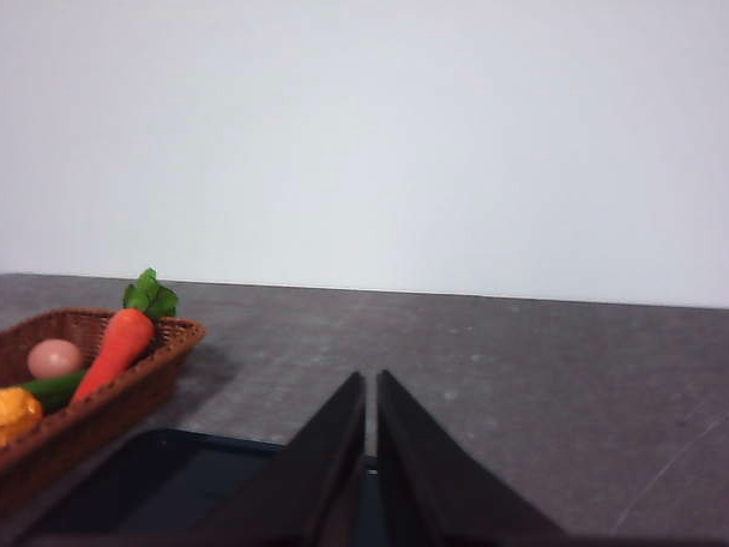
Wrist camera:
By how much, and which way, is the brown wicker basket at pixel [11, 474] off to the side of the gripper?
23.5 cm to the left.
What advance is still needed to bring the fingertips level with the brown wicker basket at pixel [11, 474]?
17.6 cm.
